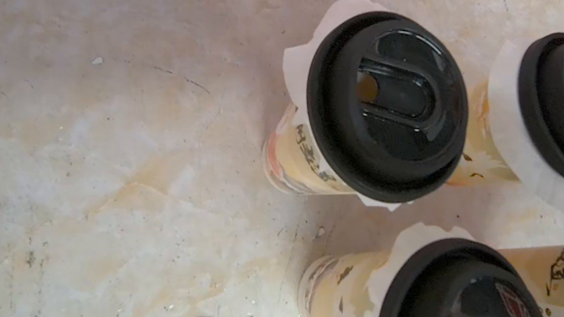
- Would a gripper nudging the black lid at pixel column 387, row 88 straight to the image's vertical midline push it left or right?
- left
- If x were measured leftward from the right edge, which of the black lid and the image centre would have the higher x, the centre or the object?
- the centre
